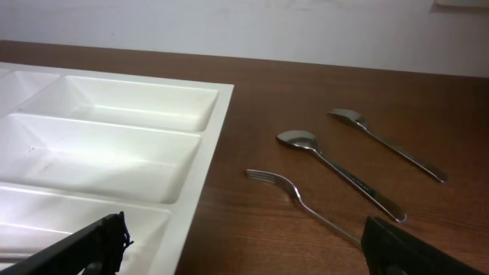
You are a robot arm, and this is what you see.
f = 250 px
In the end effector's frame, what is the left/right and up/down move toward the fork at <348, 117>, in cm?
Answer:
Aligning the claw with the fork at <348, 117> in gripper coordinates takes 17.0 cm right and 6.6 cm down.
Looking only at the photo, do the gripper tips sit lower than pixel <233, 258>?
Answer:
No.
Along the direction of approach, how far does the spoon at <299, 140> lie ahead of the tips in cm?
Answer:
For the fingertips to be even with the spoon at <299, 140>, the arm must advance 24.7 cm.
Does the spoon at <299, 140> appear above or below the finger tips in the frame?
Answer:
The spoon at <299, 140> appears above the finger tips in the frame.
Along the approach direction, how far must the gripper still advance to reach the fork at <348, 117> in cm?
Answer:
The axial distance from the jaws to the fork at <348, 117> is 30.6 cm.
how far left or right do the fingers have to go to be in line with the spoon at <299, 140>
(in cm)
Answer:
To line the gripper up with the spoon at <299, 140>, it needs to move 8.0 cm right.
